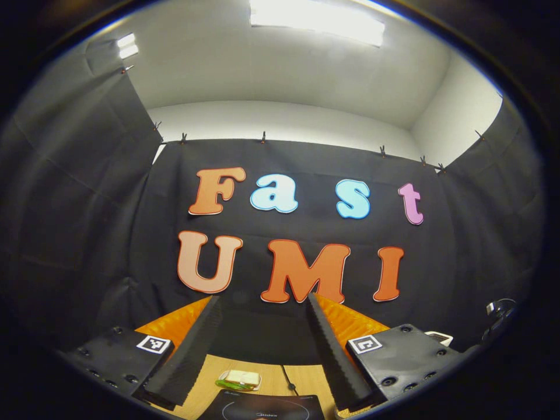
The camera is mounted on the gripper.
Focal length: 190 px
point x=181, y=128 compared to point x=350, y=169, nearer: point x=350, y=169
point x=324, y=163 compared to point x=186, y=98, nearer: point x=324, y=163
point x=326, y=104 compared to point x=196, y=192, nearer: point x=196, y=192
distance between point x=324, y=163 and point x=181, y=128 (inches): 79.6
point x=147, y=170 distance from viewpoint (inches): 34.3
point x=147, y=170 distance from point x=326, y=104 (inches): 85.8
